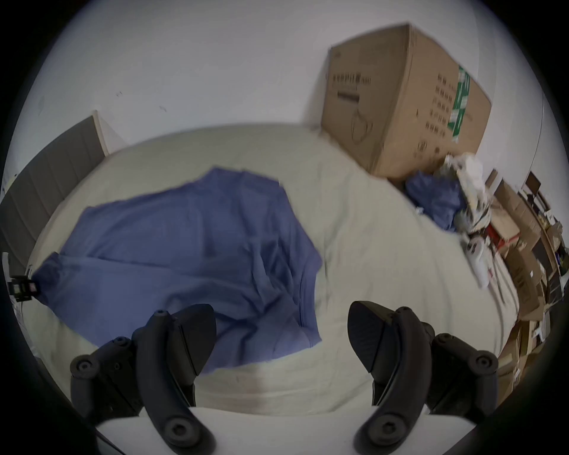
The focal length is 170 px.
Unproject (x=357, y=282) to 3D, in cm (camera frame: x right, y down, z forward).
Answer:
(10.3, 7.6, 21.5)

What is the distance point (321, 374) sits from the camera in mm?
135

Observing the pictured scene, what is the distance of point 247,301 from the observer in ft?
0.620

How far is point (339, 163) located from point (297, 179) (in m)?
0.184

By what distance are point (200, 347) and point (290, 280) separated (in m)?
0.149

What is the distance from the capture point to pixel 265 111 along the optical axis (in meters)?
0.781

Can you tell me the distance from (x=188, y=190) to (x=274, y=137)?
43.2cm

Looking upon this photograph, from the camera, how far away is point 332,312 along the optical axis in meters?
0.186

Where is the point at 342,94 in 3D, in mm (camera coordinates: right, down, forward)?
(245, -569, 544)

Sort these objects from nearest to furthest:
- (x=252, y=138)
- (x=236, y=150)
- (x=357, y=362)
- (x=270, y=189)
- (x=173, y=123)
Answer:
1. (x=357, y=362)
2. (x=270, y=189)
3. (x=236, y=150)
4. (x=252, y=138)
5. (x=173, y=123)

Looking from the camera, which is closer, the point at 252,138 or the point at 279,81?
the point at 252,138

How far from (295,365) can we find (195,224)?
0.832 feet

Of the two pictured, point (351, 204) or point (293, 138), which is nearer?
point (351, 204)

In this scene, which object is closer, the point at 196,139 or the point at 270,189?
the point at 270,189

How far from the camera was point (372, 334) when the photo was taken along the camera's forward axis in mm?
72

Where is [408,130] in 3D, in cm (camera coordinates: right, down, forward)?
(34.0, -26.9, 33.0)

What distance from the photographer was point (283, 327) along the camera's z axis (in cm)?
16.8

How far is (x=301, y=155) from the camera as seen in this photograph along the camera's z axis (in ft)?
1.593

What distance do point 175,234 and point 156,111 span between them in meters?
0.983

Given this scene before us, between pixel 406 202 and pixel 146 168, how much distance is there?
2.648 feet

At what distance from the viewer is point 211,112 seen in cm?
73.6

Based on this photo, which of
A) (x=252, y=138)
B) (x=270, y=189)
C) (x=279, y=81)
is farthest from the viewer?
(x=279, y=81)

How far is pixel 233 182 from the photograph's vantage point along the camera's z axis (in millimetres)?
312
